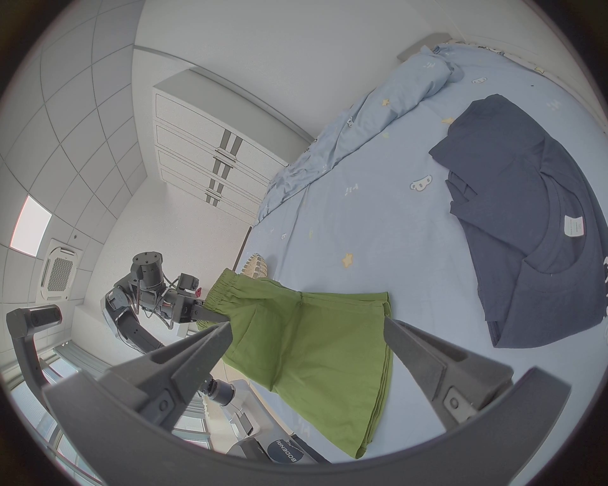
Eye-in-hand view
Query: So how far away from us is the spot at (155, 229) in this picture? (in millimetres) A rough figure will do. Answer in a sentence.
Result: Measured from the camera, the spot at (155, 229) is 2441 mm away.
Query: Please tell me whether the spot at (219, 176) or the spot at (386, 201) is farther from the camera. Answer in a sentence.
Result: Seen from the camera, of the spot at (219, 176) and the spot at (386, 201) the further one is the spot at (219, 176).
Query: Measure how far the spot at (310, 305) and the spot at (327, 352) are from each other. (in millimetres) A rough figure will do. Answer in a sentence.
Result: The straight-line distance between the spot at (310, 305) and the spot at (327, 352) is 125 mm.
